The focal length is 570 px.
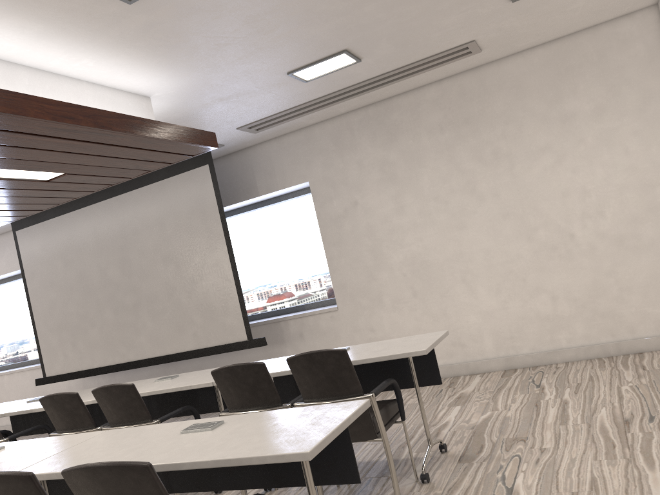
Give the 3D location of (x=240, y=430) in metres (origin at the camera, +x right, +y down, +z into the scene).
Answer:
(-0.37, 0.76, 2.36)

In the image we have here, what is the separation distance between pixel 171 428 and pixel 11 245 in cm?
697

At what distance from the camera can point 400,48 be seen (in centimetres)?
453

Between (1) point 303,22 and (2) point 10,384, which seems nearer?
(1) point 303,22

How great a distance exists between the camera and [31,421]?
544cm

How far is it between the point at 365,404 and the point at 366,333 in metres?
3.84

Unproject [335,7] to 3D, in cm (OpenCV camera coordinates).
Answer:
(3, -150, 356)

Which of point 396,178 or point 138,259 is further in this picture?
point 138,259

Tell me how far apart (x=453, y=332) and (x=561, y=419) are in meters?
1.97

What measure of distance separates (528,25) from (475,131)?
1.14 metres

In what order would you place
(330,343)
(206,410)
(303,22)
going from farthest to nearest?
1. (330,343)
2. (206,410)
3. (303,22)

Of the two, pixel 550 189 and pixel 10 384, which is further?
pixel 10 384

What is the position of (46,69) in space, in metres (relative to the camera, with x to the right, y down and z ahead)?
(-1.74, -1.09, 3.50)

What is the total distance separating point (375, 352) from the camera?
3.51 m

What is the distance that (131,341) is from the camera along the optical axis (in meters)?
6.71

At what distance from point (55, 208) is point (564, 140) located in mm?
5880

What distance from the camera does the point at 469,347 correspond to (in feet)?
18.8

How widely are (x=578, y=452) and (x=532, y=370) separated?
2.08 m

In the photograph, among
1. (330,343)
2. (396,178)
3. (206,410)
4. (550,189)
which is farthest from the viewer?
(330,343)

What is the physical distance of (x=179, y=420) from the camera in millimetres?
6729

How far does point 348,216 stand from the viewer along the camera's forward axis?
6.18m

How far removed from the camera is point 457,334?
5.77m

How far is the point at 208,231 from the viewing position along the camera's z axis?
20.2 ft
